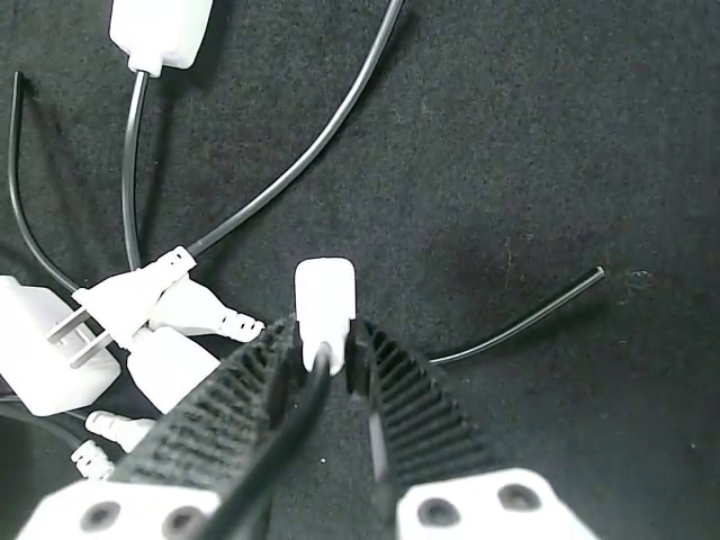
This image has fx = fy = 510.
which nearer the surface at x=432, y=497 or the outlet socket @ x=159, y=27: the surface at x=432, y=497
depth reading for the loose plug @ x=114, y=316: 0.170 metres
the surface at x=667, y=370 depth: 0.174 metres
